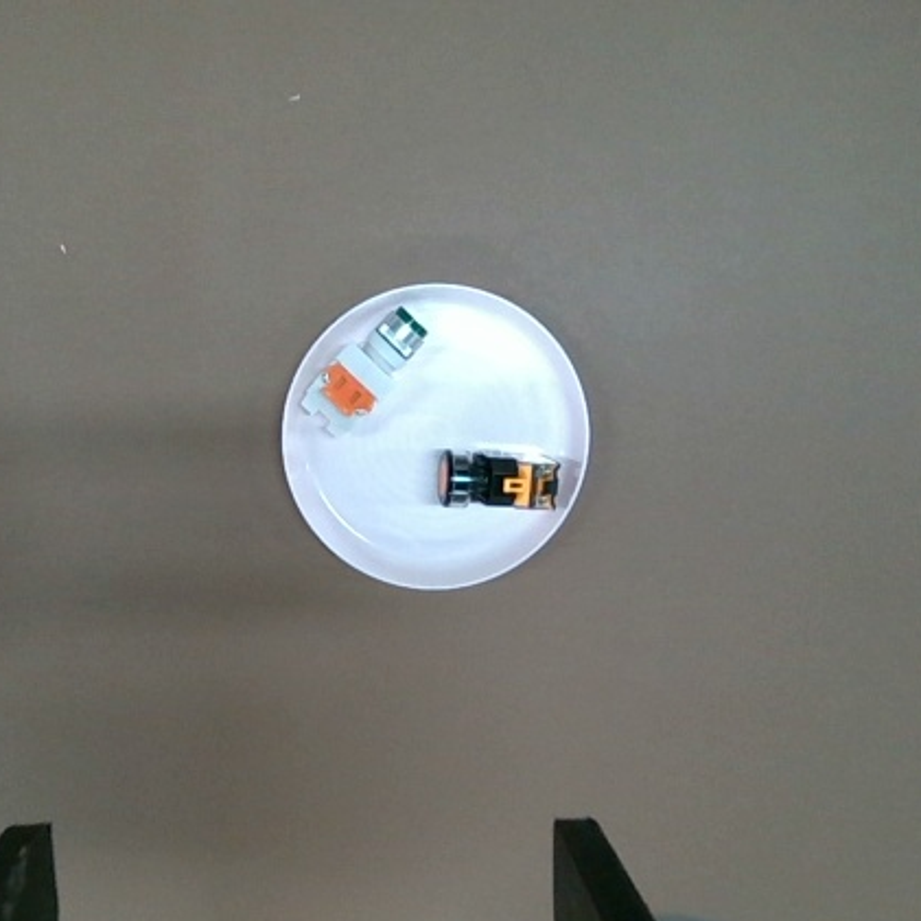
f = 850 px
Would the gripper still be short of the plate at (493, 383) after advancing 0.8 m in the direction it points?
Nope
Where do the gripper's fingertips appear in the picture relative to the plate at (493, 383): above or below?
Below
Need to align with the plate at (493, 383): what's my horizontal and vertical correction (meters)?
Right 0.096 m; up 0.106 m
